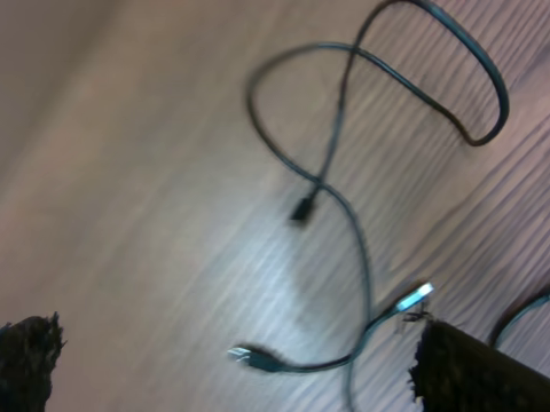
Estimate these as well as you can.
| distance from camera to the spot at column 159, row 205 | 351 mm. |
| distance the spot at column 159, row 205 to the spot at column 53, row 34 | 200 mm. |
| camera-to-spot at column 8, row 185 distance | 385 mm. |
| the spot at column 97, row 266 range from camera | 354 mm. |
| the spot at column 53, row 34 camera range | 345 mm. |
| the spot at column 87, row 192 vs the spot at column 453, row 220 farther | The spot at column 87, row 192. |
